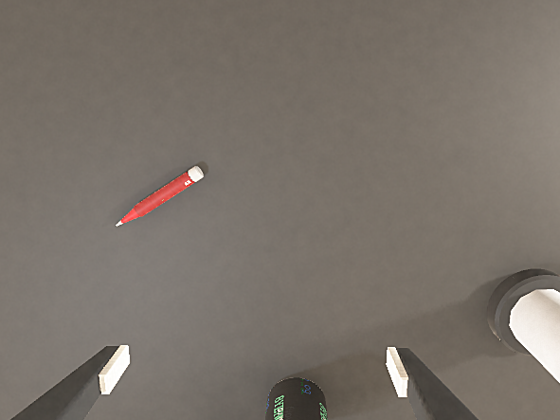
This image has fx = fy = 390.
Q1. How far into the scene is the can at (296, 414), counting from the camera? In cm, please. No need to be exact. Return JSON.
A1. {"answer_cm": 37}

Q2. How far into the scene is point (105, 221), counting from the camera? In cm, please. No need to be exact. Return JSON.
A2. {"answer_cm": 40}

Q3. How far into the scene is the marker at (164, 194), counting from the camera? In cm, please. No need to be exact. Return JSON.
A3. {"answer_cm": 38}

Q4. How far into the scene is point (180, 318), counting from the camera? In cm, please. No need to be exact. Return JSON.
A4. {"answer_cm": 42}

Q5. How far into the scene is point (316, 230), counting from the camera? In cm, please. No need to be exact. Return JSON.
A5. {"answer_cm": 40}

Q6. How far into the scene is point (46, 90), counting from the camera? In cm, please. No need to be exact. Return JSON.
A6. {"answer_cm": 38}

